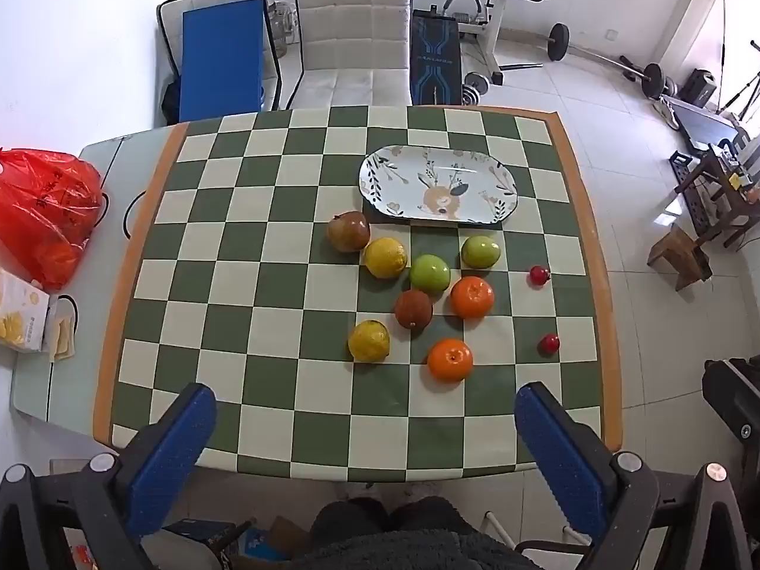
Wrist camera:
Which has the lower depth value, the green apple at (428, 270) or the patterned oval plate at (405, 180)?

the green apple

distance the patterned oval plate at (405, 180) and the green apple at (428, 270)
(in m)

approximately 0.194 metres

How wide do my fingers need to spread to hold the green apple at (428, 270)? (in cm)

approximately 5.6 centimetres

